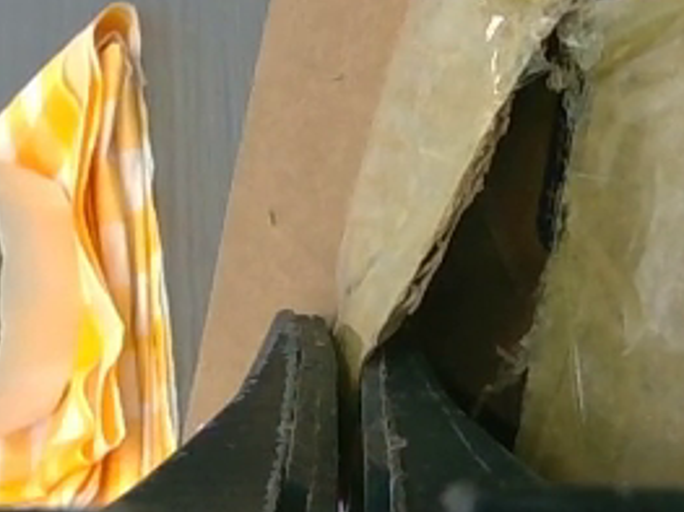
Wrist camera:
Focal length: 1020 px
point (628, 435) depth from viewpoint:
0.108 m
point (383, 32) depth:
0.141 m
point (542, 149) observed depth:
0.118 m
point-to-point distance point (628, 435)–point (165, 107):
0.334 m
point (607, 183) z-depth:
0.112 m
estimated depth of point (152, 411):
0.402 m
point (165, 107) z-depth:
0.416 m
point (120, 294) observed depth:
0.413 m
